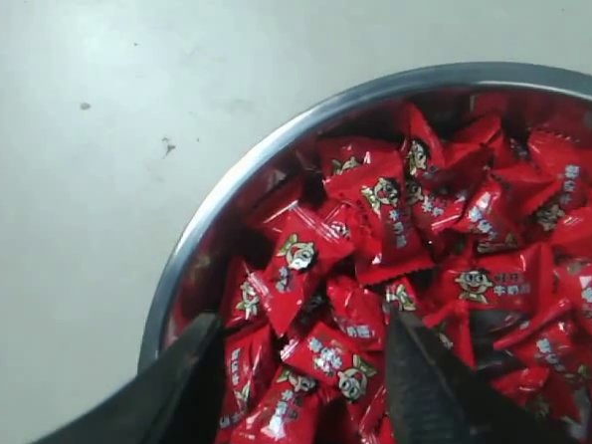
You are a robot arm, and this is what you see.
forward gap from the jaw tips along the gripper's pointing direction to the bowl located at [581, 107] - 0.064 m
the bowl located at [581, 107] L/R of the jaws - Right
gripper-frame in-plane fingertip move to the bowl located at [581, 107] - 0.092 m to the right; 0.049 m up
